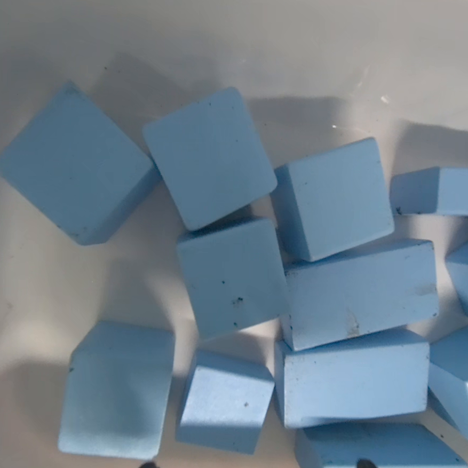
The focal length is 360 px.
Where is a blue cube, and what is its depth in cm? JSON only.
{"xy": [77, 167], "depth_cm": 9.8}
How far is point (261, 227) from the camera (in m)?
0.105
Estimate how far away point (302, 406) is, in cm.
13.8
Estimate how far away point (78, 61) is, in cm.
11.4
